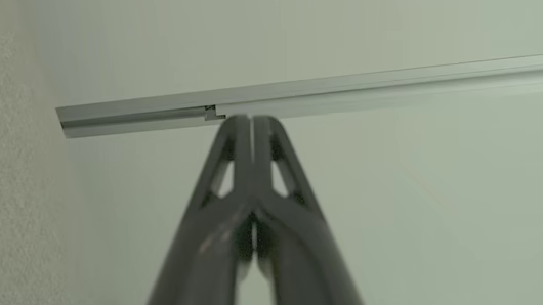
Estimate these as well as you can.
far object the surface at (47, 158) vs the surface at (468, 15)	The surface at (468, 15).
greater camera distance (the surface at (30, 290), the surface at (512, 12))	The surface at (512, 12).
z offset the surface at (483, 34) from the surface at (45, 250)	19.5 cm.
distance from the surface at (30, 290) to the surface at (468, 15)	48.1 cm.
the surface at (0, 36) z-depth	30.2 cm.
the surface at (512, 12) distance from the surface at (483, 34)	3.8 cm.
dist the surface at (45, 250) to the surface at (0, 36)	14.9 cm.
